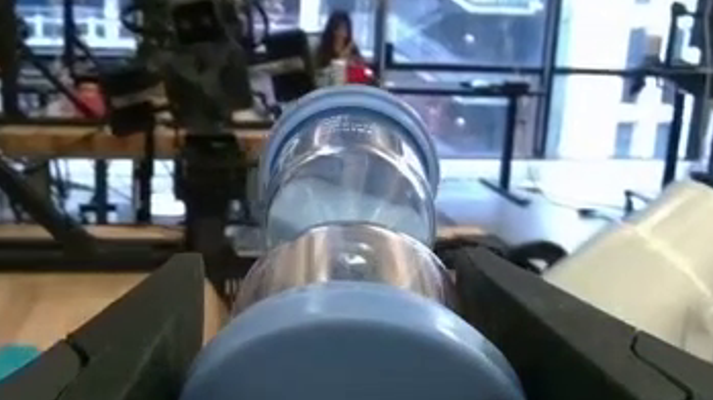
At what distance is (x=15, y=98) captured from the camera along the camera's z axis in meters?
2.035

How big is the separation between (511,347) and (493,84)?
15.626ft

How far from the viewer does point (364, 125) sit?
137 millimetres

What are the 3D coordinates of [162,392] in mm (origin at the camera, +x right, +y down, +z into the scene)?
(-23, 23, 77)

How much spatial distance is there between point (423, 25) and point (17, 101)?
3087 millimetres

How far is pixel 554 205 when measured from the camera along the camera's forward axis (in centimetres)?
410.1

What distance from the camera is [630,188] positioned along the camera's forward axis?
4256 millimetres

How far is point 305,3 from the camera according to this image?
14.298 ft

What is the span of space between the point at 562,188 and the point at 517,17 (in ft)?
4.121

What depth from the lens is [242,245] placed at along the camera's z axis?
2.534 ft

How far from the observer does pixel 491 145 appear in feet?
15.607

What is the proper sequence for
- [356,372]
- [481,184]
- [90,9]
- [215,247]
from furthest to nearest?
[481,184] → [90,9] → [215,247] → [356,372]

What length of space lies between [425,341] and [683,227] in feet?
1.465

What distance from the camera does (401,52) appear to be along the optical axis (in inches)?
179.69

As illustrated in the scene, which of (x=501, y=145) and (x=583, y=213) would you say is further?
(x=501, y=145)

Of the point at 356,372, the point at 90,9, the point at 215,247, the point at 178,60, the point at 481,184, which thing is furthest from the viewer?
the point at 481,184

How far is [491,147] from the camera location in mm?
4759

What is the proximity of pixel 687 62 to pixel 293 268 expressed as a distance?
4.301m

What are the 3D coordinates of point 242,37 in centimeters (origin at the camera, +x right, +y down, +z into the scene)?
(-10.6, -15.0, 60.3)

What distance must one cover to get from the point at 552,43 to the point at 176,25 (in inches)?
177.91

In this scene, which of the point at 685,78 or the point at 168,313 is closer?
the point at 168,313

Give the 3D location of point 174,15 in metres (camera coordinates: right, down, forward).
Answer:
(-0.159, -0.161, 0.561)

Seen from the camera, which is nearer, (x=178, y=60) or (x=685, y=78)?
(x=178, y=60)
